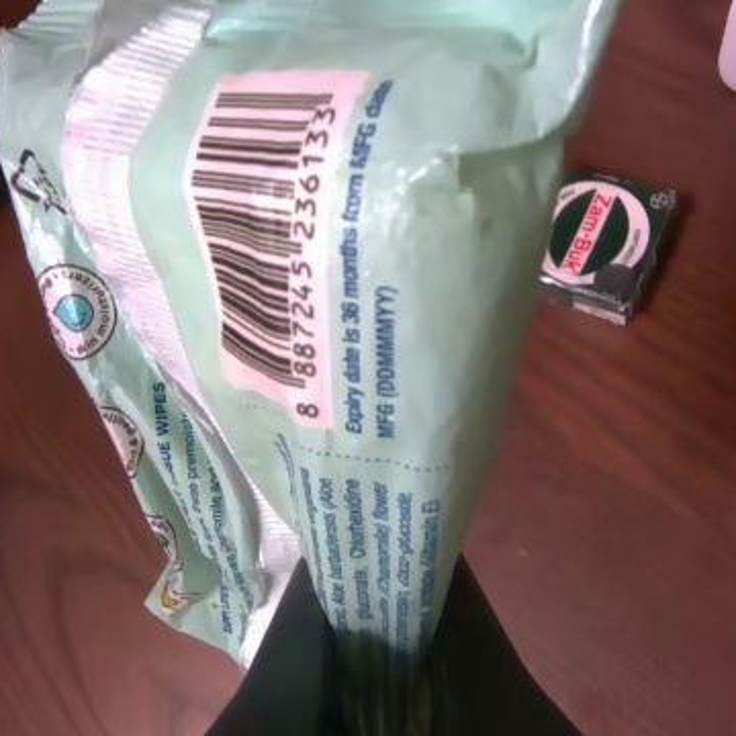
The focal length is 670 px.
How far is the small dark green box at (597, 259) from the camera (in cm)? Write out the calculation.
True size ≈ 6.4 cm
Edge pixels: (582, 307), (624, 181)
Apparent size = √((624 - 582)² + (307 - 181)²) = 133 px
Depth = focal length · true size / apparent size = 670 · 6.4 / 133 = 32.2 cm
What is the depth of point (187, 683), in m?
0.340
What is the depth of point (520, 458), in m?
0.318
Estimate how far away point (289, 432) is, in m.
0.069
